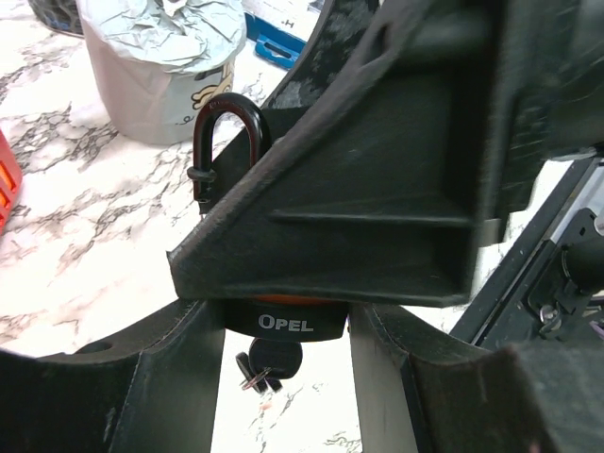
- Distance, the spot at pixel column 539, row 246 to the spot at pixel column 26, row 134 (cm)? Tell me briefly.
- Roughly 58.0 centimeters.
- Less than 64 centimeters from the camera: is that where the spot at pixel column 26, row 134 is?
- Yep.
- Give the 3D distance separating the spot at pixel column 471, row 15 and the spot at pixel column 536, row 158. [cm] Tell me briefly.
- Somewhere around 3.4 centimeters.
- What distance is the spot at pixel column 536, row 158 from the camera at (cm)? Tell me briefly.
- Roughly 8.0 centimeters from the viewpoint.
- Farther one, the spot at pixel column 132, row 288 or the spot at pixel column 192, row 384? Answer in a sentence.
- The farther one is the spot at pixel column 132, row 288.
